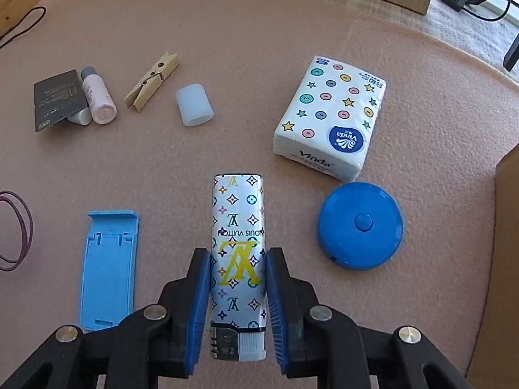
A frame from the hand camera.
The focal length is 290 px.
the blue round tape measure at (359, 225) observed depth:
14.7 centimeters
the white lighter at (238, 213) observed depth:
12.2 centimeters
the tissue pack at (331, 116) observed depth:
16.0 centimeters
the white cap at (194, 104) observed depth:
19.8 centimeters
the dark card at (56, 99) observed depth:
22.2 centimeters
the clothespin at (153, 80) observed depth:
21.5 centimeters
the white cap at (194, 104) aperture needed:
2.2 centimeters
